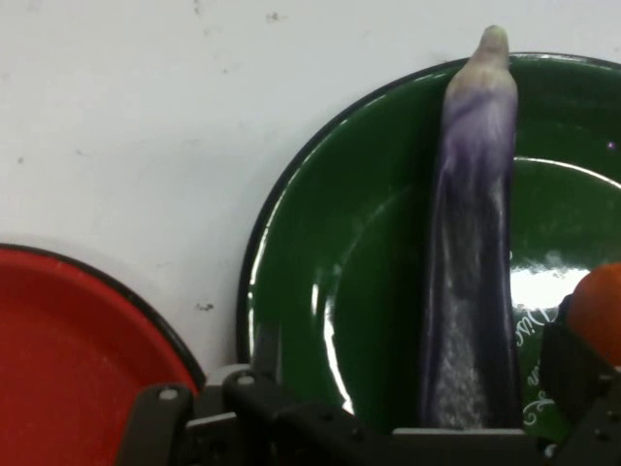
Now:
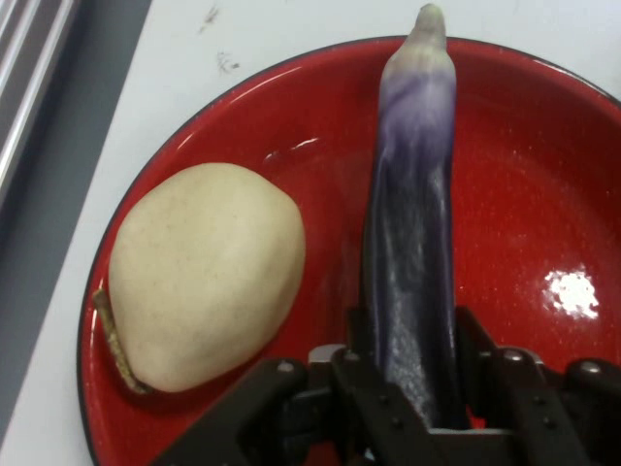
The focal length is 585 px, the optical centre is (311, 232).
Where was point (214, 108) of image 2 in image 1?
out of view
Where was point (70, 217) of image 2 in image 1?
out of view
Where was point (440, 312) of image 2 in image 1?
moved
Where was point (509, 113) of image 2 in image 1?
[95, 329]
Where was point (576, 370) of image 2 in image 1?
out of view
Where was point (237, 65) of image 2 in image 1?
out of view
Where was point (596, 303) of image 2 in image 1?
out of view
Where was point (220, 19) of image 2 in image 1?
out of view
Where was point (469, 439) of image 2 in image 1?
on the gripper
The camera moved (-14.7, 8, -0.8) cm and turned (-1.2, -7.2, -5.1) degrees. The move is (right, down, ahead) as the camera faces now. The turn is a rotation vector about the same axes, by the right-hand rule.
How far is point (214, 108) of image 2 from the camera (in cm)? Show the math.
In image 1: out of view, so can't triangulate
Depth ≈ 26.2 cm
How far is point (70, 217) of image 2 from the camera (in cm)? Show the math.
In image 1: out of view, so can't triangulate
Depth ≈ 39.6 cm
